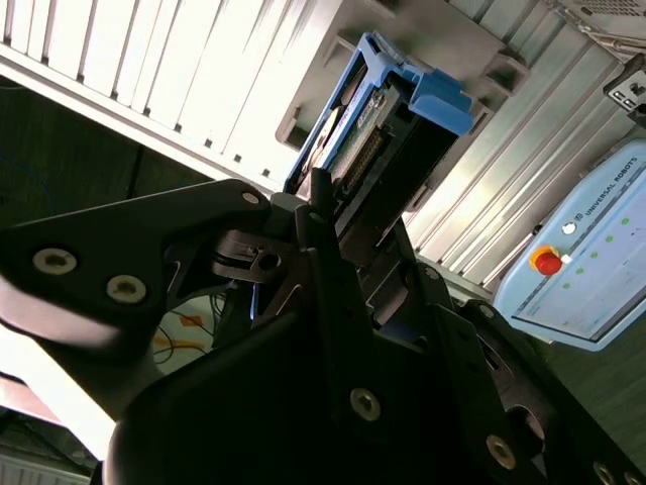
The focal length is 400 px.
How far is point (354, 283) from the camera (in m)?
0.097
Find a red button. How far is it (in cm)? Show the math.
Position in the image: (548, 263)
Endpoints: (535, 264), (561, 264)
Apparent span = 561 - 535 = 26 px
True span ≈ 3.1 cm
Depth = focal length × true span / apparent span = 400 × 3.1 / 26 = 47.7 cm
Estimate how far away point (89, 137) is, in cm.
134.4
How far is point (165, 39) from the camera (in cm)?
43.7
